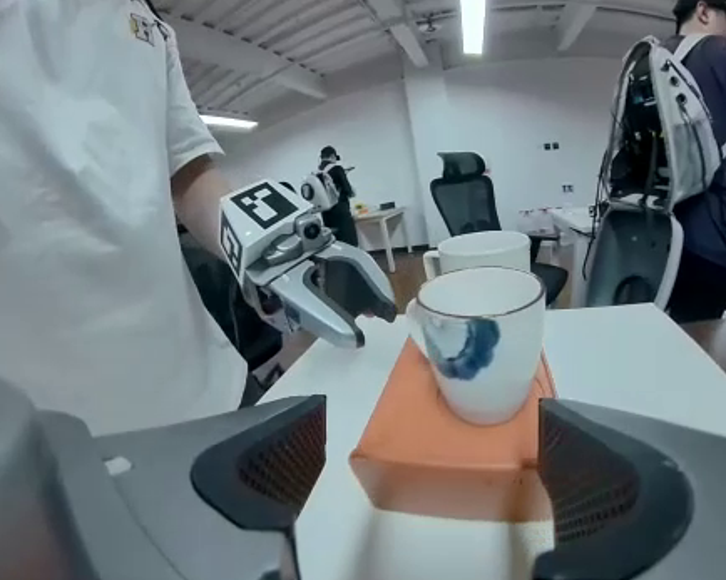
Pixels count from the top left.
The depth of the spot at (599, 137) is 7 feet.
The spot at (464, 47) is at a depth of 6 feet.
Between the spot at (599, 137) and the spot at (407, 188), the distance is 10 feet.
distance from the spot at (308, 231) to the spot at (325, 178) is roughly 9 feet
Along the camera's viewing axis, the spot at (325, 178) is 9 feet out.
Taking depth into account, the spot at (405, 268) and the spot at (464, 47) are 9 feet apart.
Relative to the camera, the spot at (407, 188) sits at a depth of 12 feet.
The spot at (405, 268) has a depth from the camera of 11 feet.
